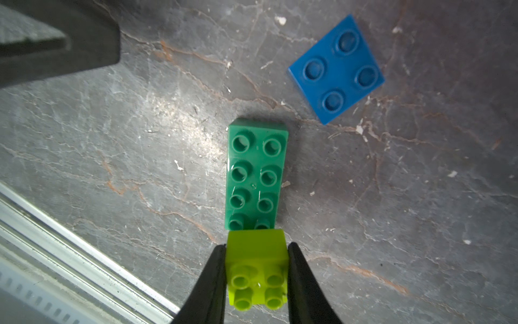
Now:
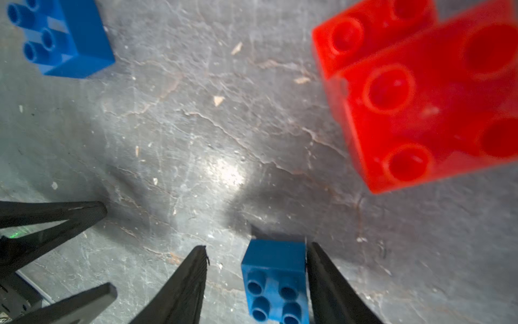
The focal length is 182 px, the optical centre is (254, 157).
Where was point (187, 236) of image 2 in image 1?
[192, 13]
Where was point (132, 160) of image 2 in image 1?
out of view
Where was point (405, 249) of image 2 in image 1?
[431, 45]
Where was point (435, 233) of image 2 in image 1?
[462, 25]
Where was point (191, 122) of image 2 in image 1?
out of view
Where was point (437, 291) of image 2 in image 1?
[439, 95]
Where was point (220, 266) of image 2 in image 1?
[228, 64]
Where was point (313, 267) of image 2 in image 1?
on the gripper
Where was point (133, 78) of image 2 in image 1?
out of view
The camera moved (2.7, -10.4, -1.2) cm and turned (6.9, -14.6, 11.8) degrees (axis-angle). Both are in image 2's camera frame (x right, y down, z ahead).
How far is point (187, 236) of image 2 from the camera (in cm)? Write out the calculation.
Same point in image 1: (192, 13)
Lens distortion: small, but non-square pixels can throw off triangulation
Estimated depth ≈ 12.4 cm
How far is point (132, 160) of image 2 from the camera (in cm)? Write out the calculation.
Same point in image 1: out of view, so can't triangulate
Estimated depth ≈ 12.1 cm
